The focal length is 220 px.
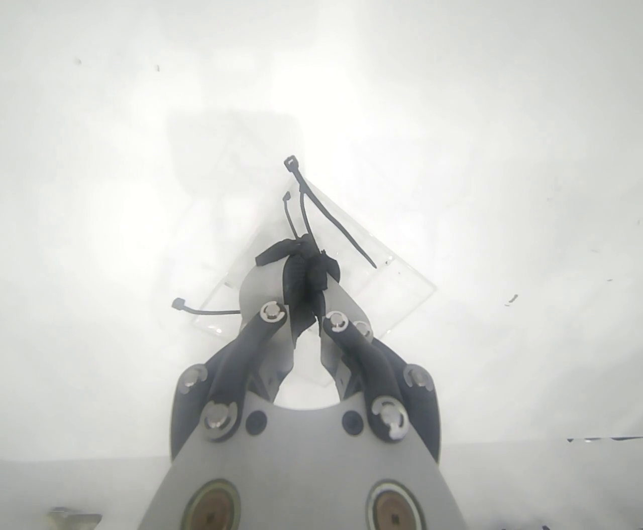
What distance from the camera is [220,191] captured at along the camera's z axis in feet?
0.43

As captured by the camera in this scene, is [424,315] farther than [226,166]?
Yes

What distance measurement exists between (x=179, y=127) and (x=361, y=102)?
0.10 metres

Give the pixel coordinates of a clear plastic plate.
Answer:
[397, 296]

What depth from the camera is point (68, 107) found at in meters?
0.11

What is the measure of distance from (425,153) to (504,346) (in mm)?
189

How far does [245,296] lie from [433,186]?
5.00 inches

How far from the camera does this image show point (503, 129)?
12.5cm

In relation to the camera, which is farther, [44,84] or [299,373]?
[299,373]

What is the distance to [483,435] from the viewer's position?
0.867ft

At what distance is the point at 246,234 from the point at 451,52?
0.466 ft

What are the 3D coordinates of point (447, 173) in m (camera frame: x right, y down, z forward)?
(0.083, -0.054, 0.134)

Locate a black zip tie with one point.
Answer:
[331, 223]

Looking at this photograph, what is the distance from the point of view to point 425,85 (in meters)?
0.12

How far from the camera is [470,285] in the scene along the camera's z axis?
0.557 feet

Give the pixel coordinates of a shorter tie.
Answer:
(290, 213)

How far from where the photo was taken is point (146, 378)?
189 millimetres

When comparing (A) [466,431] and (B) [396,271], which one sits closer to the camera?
(B) [396,271]

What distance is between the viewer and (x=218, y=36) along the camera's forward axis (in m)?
0.10

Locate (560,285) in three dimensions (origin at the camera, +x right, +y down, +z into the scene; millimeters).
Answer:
(197, 18, 175)
